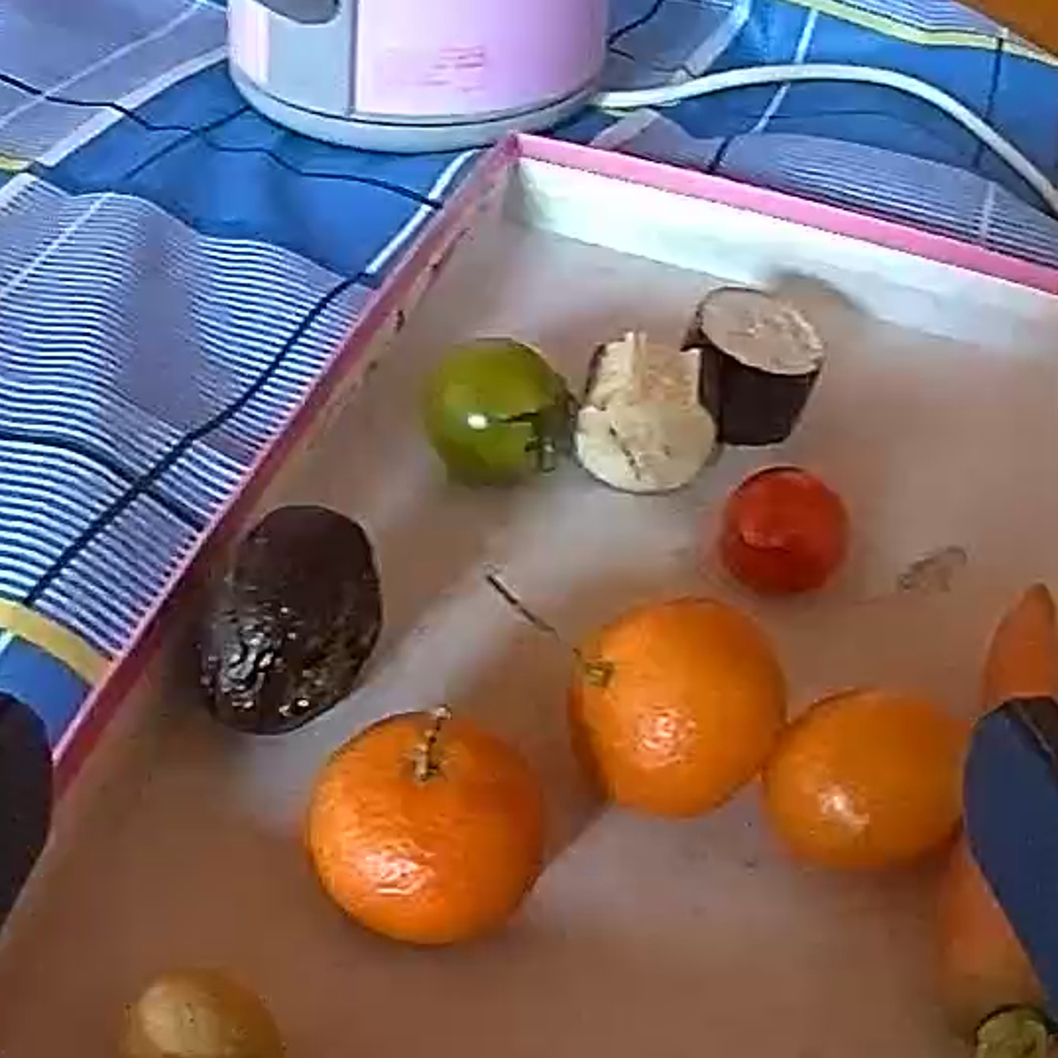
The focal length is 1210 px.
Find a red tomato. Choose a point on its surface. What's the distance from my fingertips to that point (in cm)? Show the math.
Where the fingertips would meet: at (500, 674), depth ≈ 13.1 cm
Red tomato: at (783, 528), depth ≈ 25.1 cm
Ahead = object depth - fingertip depth = 25.1 - 13.1 = 12.0 cm
Right of the fingertips ≈ 6.0 cm
Down from the fingertips ≈ 0.1 cm
Distance = sqrt(ahead^2 + right^2 + down^2) = sqrt(12.0^2 + 6.0^2 + 0.1^2) = 13.4 cm
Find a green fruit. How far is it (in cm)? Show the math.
Position in the image: (504, 408)
Edges: (421, 412), (567, 412)
Size in the image = 567 - 421 = 146 px
Actual size ≈ 3.2 cm
Distance from the camera = focal length * actual size / size in the image = 1210 * 3.2 / 146 = 26.5 cm
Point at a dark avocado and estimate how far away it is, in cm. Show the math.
Position in the image: (292, 618)
Edges: (260, 734), (324, 507)
Size in the image = sqrt((324 - 260)^2 + (734 - 507)^2) = 236 px
Actual size ≈ 4.2 cm
Distance from the camera = focal length * actual size / size in the image = 1210 * 4.2 / 236 = 21.5 cm
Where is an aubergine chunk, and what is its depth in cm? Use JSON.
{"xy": [754, 362], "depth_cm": 28.4}
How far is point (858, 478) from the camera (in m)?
0.29
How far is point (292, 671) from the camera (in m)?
0.20
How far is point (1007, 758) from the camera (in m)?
0.10
